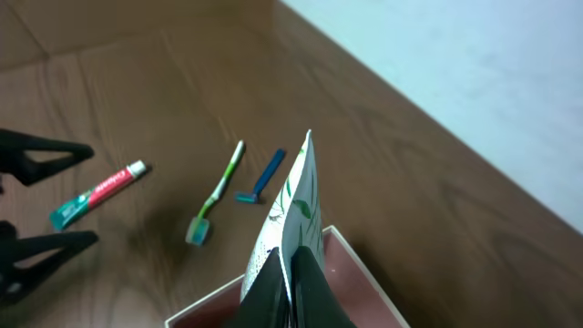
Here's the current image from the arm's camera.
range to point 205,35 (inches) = 28.5
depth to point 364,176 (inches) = 18.6
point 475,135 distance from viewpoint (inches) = 19.1
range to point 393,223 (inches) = 16.7
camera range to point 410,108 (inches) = 22.2
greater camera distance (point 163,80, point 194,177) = point 163,80
